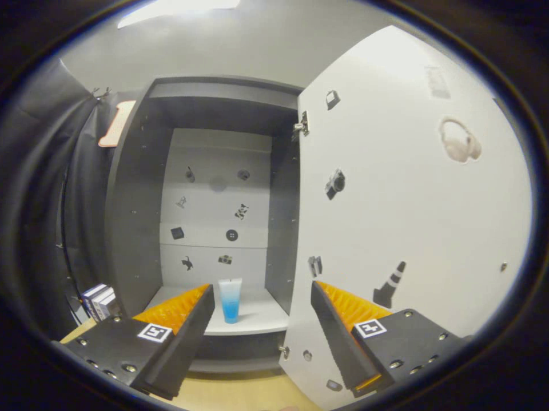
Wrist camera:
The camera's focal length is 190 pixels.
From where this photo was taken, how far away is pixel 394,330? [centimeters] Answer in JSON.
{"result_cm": 5.7}
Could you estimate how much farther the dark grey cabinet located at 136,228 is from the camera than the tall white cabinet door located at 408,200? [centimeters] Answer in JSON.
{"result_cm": 18.2}
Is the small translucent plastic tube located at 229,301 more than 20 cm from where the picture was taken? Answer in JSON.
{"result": true}
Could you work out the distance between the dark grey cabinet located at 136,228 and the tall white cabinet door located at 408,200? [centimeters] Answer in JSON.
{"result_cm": 47.2}
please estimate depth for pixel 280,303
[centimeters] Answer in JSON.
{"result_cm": 45.1}
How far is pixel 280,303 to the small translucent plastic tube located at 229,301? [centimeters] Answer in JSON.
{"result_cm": 17.6}
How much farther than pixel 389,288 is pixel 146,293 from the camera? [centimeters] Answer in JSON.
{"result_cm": 18.7}
